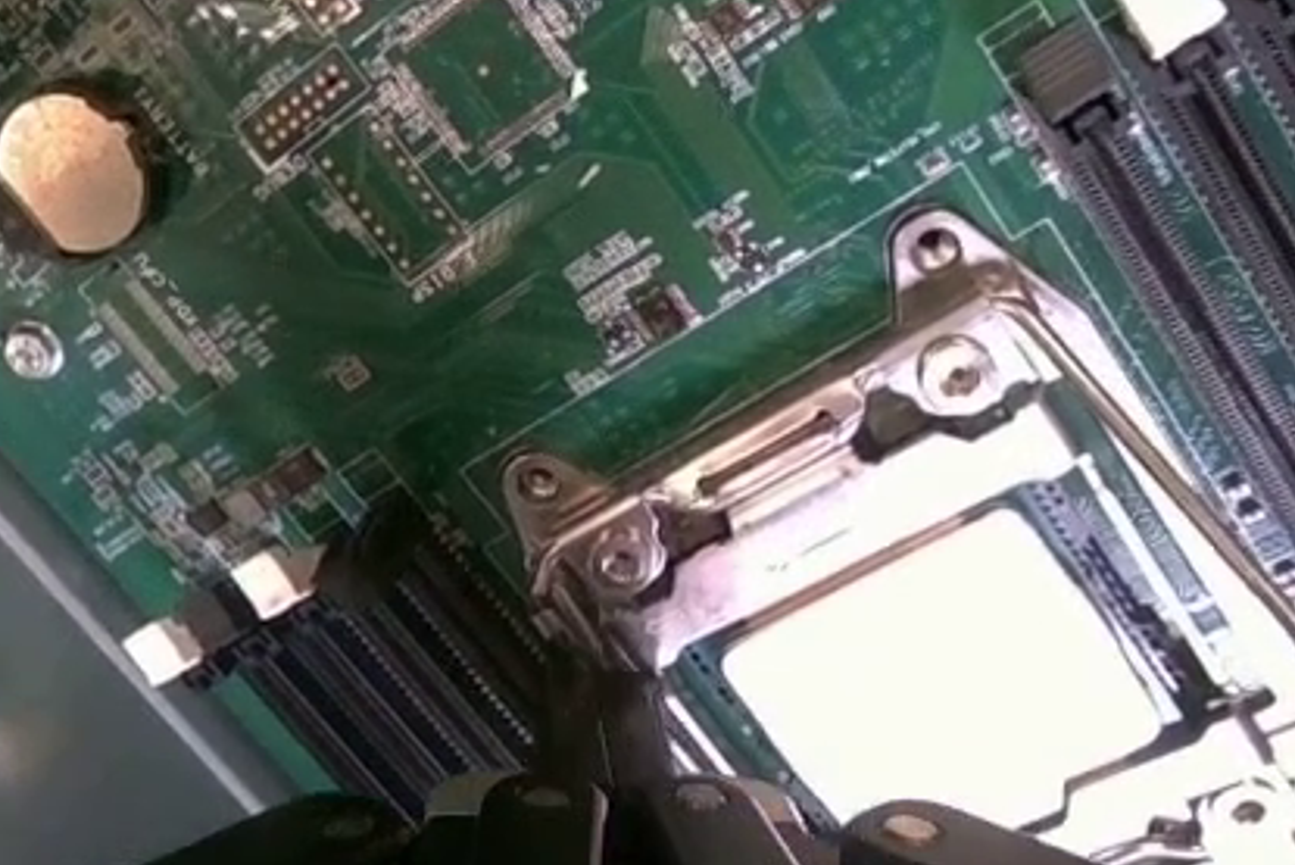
**Question:** Give me the range from the camera to the coin battery.
**Answer:** The distance between the lens and the coin battery is 14.8 cm.

**Question:** i need the depth for the silver cpu cover
**Answer:** Along the camera's viewing axis, the silver cpu cover is 14.4 cm out.

**Question:** the coin battery, width
**Answer:** For the coin battery, the width is 2.0 cm.

